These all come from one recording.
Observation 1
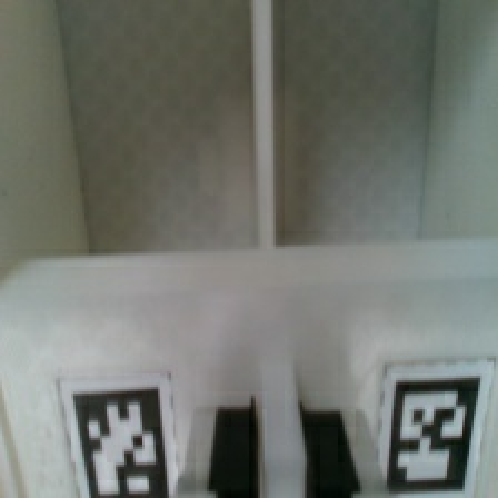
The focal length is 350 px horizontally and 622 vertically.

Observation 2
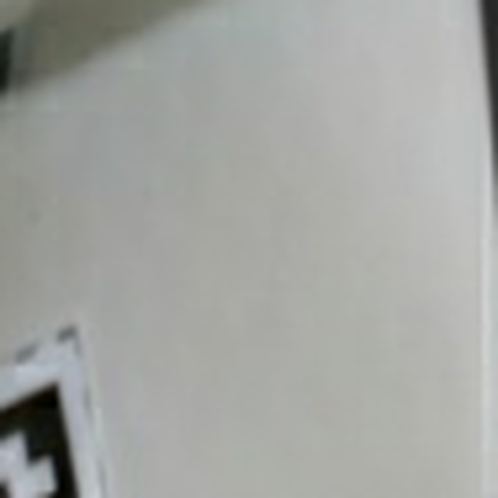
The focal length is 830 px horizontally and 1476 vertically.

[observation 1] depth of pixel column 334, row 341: 72 mm
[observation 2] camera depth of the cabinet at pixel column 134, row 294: 91 mm
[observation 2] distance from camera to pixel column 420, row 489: 103 mm
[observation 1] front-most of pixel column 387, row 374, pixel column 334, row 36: pixel column 387, row 374
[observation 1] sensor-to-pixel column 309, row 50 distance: 120 mm
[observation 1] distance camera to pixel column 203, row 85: 121 mm
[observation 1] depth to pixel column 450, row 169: 113 mm
